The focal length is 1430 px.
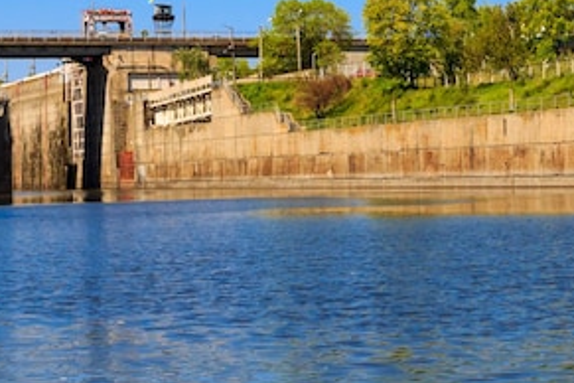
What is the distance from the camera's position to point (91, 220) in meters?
74.8

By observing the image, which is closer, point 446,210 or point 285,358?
point 285,358

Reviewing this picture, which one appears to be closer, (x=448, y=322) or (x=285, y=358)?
(x=285, y=358)

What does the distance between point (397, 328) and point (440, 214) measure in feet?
144

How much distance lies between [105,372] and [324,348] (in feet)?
11.8

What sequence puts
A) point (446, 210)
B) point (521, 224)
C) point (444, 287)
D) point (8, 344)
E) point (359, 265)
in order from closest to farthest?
point (8, 344) < point (444, 287) < point (359, 265) < point (521, 224) < point (446, 210)

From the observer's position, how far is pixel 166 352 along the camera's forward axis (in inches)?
859

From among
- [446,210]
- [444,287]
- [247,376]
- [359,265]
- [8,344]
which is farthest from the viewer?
[446,210]

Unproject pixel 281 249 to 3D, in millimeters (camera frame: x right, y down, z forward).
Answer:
(-186, 1863, 45997)

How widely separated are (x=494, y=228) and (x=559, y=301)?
87.7 ft

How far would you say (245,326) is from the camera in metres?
24.9

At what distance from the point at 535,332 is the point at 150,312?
8.25m

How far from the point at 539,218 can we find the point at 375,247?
16923 mm

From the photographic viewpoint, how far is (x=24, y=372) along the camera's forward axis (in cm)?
2000

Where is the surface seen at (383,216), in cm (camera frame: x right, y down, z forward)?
(458, 117, 6780)

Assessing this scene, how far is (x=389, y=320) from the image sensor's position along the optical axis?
2526cm

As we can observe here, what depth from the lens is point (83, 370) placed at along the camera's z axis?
20018 mm

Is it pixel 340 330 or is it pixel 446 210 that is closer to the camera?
pixel 340 330

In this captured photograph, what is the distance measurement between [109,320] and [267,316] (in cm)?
291

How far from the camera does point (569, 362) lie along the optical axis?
19.4m

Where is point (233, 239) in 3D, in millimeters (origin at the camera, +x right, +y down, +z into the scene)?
(-1938, 1761, 52437)

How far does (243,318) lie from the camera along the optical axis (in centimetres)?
2623

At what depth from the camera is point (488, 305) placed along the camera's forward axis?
89.6 feet
